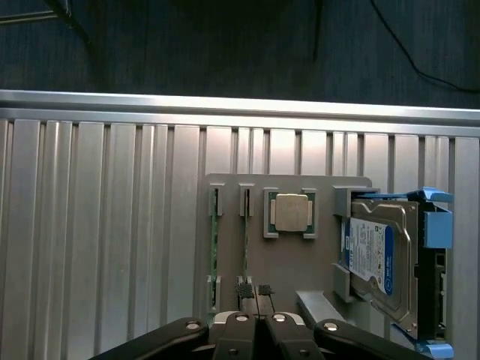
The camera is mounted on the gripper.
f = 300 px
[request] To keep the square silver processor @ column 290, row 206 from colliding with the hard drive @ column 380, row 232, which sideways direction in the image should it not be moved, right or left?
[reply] Right
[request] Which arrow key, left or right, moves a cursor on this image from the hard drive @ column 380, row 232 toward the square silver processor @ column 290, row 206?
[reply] Left
